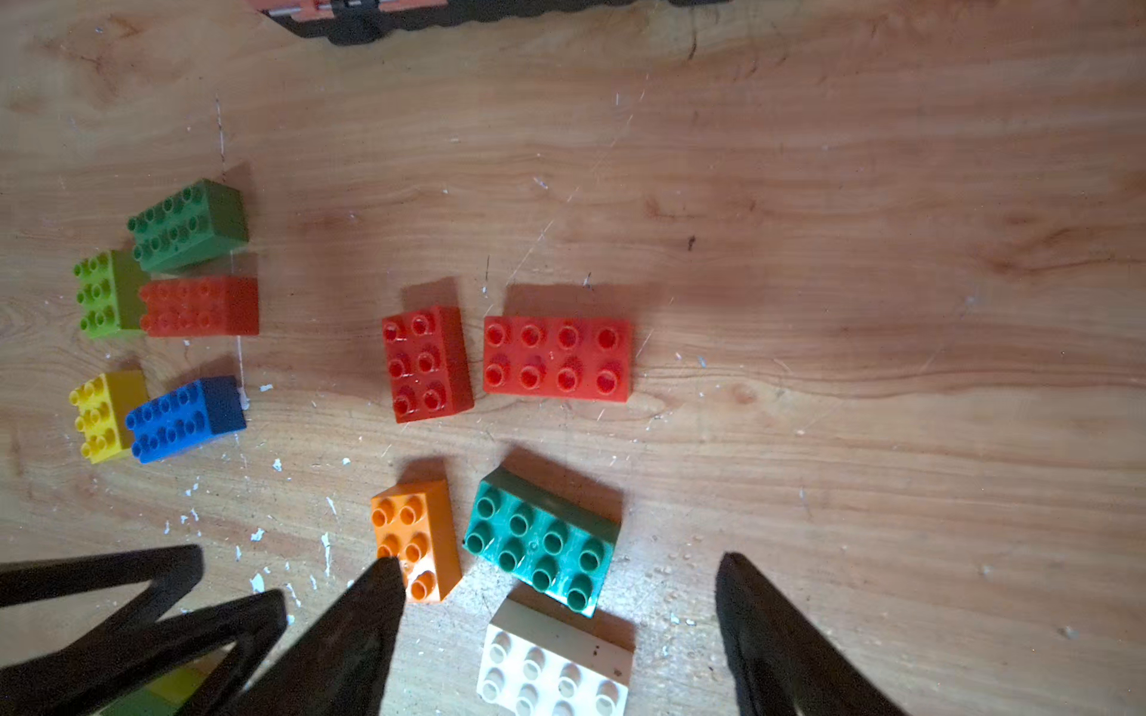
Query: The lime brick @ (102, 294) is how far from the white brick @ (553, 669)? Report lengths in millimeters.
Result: 334 millimeters
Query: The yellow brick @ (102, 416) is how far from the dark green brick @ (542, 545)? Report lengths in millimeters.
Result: 304 millimeters
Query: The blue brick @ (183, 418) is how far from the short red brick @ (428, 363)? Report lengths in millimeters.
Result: 172 millimeters
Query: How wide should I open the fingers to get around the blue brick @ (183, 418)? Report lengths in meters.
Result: 0.033 meters
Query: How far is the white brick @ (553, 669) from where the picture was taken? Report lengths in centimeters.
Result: 17.1 centimeters
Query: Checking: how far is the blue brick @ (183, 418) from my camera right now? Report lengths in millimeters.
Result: 237 millimeters
